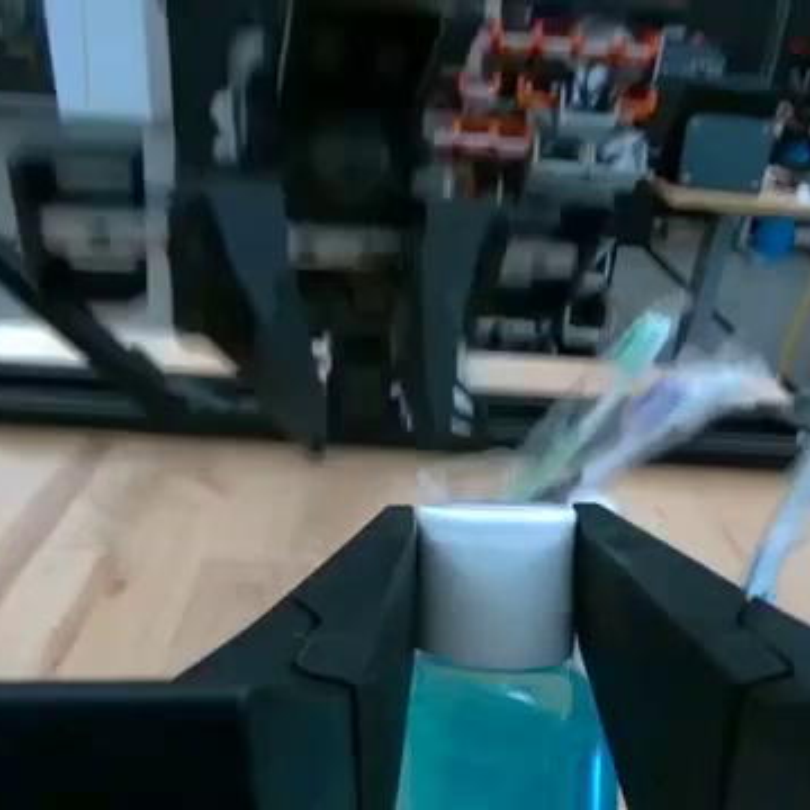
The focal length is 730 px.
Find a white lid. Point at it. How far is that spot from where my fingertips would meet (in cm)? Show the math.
Where the fingertips would meet: pixel (490, 532), depth ≈ 10.9 cm
White lid: pixel (498, 547), depth ≈ 9.3 cm
Ahead = object depth - fingertip depth = 9.3 - 10.9 = -1.6 cm
Right of the fingertips ≈ 0.0 cm
Down from the fingertips ≈ -0.1 cm
Total distance = √(ahead² + right² + down²) = √((-1.6)² + 0.0² + (-0.1)²) = 1.6 cm
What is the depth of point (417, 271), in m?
0.21
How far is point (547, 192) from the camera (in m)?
0.23
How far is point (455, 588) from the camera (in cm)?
9.3
